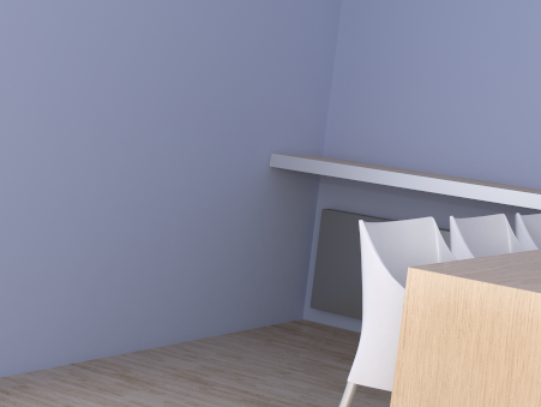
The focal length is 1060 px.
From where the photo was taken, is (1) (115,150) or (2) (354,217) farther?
(2) (354,217)

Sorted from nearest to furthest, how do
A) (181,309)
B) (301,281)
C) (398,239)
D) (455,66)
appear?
(398,239) → (181,309) → (455,66) → (301,281)

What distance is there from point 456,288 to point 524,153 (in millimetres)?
2479

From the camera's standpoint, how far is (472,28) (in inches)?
194

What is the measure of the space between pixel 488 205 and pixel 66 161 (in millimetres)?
1983

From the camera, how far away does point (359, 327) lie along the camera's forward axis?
5.29m

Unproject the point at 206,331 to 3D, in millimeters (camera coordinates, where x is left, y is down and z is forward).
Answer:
(279, 572, 4810)

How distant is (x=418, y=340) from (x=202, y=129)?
7.36 ft

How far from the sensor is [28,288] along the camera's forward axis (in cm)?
390

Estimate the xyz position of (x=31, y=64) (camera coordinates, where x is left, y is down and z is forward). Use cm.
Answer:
(81, -47, 376)

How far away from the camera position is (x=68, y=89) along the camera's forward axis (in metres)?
3.92

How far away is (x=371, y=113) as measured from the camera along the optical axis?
5239mm

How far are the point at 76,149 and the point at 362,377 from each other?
1668mm

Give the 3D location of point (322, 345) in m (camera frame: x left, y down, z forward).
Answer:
(-0.24, 0.65, 4.91)

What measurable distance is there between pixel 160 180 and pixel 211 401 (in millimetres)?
1016

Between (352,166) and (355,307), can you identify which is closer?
(352,166)

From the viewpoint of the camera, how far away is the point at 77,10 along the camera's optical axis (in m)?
3.89

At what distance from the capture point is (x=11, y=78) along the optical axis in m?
3.70

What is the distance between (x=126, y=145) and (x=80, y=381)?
91 centimetres

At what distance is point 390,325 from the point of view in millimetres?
2732

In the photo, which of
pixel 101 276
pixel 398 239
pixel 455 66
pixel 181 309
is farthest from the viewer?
pixel 455 66

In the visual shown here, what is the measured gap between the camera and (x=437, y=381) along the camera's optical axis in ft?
8.16

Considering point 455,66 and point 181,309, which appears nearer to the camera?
point 181,309
